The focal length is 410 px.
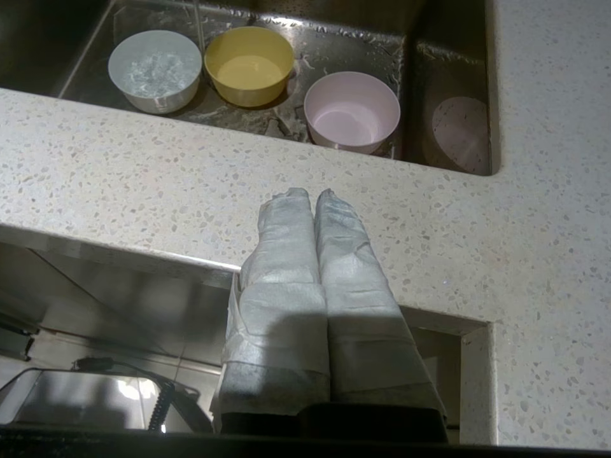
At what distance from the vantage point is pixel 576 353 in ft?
0.78

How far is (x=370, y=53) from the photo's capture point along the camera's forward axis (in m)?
0.63

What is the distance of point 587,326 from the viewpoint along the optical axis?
24.7 cm

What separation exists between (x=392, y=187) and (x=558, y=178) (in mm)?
117

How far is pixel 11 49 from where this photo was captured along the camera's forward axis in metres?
0.47

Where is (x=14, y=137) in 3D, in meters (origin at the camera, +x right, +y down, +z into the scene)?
(-0.198, -0.063, 0.260)

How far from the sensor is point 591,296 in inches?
10.06

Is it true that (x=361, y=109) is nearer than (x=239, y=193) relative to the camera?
No

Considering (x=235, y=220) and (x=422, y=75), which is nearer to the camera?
(x=235, y=220)

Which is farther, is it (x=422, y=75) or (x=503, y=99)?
(x=422, y=75)

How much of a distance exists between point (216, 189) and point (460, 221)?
157 mm

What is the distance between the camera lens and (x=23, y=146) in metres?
0.26

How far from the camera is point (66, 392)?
2.387 feet

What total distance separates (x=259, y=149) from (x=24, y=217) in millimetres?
155

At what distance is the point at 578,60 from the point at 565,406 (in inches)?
10.78

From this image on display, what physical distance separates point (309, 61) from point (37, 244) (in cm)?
48.2

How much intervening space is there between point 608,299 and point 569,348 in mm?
43

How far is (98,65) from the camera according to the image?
584 millimetres

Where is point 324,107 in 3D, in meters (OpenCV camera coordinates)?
(0.025, -0.167, 0.569)

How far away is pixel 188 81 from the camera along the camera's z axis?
541mm

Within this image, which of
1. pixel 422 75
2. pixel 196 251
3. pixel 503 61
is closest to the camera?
pixel 196 251

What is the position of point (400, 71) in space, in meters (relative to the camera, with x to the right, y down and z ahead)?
(0.139, -0.234, 0.621)

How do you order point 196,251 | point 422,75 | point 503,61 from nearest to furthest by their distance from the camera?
point 196,251 < point 503,61 < point 422,75
